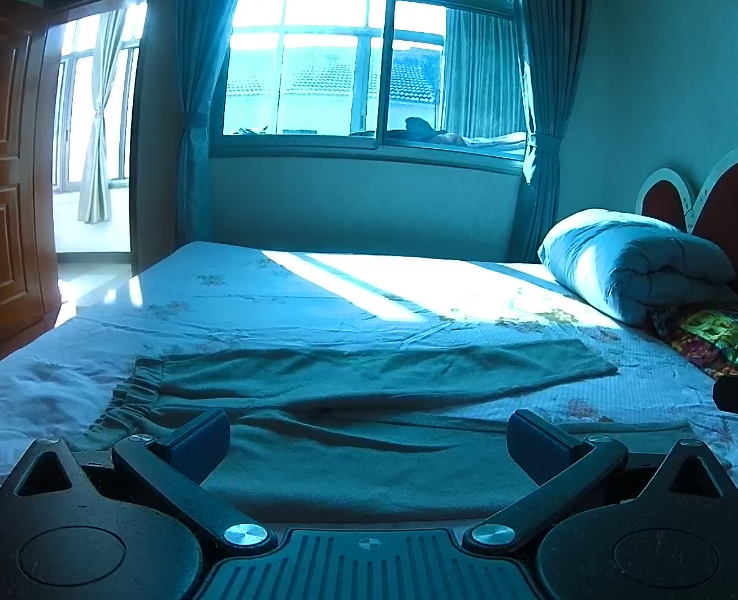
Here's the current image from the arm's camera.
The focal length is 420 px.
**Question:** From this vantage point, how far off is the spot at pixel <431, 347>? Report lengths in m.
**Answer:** The depth is 0.800 m.

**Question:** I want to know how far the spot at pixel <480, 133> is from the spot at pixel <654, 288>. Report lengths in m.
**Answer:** approx 1.598 m

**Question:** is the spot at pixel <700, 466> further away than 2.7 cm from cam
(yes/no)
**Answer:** Yes

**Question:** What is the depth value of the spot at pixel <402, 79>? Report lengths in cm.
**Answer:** Close to 214.5 cm.

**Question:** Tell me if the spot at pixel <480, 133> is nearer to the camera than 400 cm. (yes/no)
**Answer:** Yes

